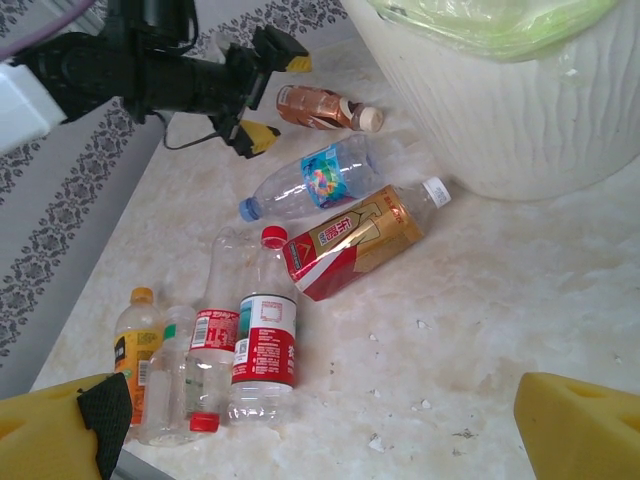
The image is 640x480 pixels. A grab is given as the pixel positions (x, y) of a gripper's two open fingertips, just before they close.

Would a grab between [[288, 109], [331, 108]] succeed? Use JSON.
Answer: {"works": false, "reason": "slips"}

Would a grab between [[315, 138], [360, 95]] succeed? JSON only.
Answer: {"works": true}

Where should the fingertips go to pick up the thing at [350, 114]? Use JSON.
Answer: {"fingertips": [[304, 135], [338, 87]]}

